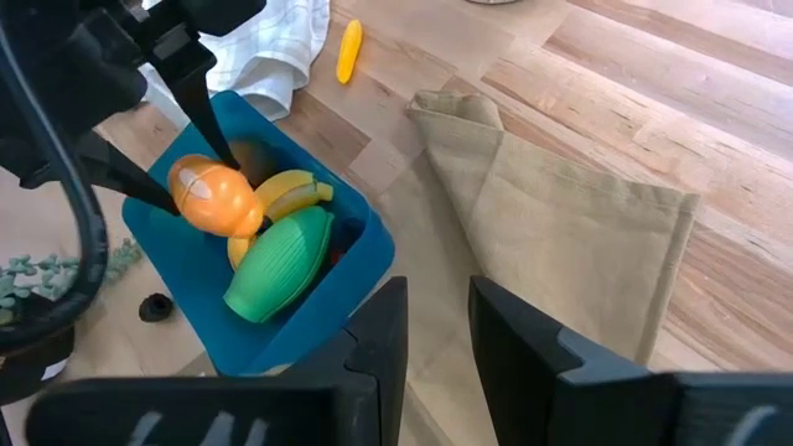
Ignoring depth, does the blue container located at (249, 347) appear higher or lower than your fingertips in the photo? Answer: Lower
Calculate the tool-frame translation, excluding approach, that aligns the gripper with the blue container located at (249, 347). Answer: Left by 109 millimetres, down by 107 millimetres
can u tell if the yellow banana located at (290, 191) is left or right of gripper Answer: Left
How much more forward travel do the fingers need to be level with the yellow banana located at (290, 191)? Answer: Around 187 millimetres
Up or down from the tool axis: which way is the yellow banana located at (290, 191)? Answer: Down
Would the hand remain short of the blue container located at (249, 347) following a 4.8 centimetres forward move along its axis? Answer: Yes
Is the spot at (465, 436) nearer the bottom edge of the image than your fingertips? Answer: Yes
